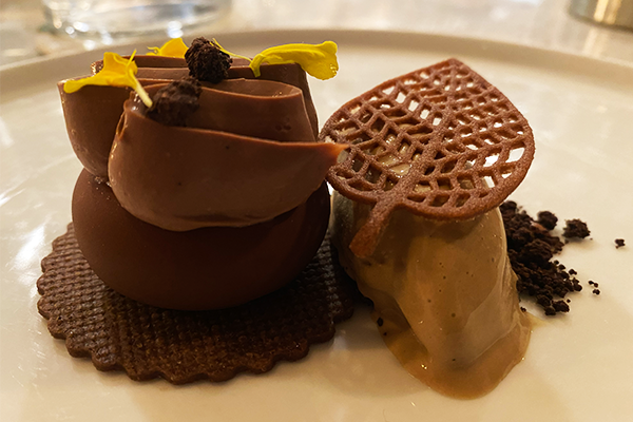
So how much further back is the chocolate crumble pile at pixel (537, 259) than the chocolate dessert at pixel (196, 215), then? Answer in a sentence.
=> With the chocolate dessert at pixel (196, 215) set to zero depth, the chocolate crumble pile at pixel (537, 259) sits at 48mm.
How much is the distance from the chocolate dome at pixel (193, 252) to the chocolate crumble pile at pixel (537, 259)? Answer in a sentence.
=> The chocolate dome at pixel (193, 252) and the chocolate crumble pile at pixel (537, 259) are 98mm apart.
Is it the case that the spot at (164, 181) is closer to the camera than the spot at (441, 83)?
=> yes
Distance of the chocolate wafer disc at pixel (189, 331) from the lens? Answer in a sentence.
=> In this image, the depth of the chocolate wafer disc at pixel (189, 331) is roughly 202mm.
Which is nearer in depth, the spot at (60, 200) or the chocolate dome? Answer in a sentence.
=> Looking at the spot at (60, 200) and the chocolate dome, the camera sits closer to the chocolate dome.
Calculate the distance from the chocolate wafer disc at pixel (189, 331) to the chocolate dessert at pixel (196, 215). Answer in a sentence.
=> The Euclidean distance from the chocolate wafer disc at pixel (189, 331) to the chocolate dessert at pixel (196, 215) measures 40mm.
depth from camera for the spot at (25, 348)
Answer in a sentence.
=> In camera coordinates, the spot at (25, 348) has a depth of 201mm.
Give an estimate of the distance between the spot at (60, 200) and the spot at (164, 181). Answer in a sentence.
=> The vector from the spot at (60, 200) to the spot at (164, 181) has a length of 105mm.
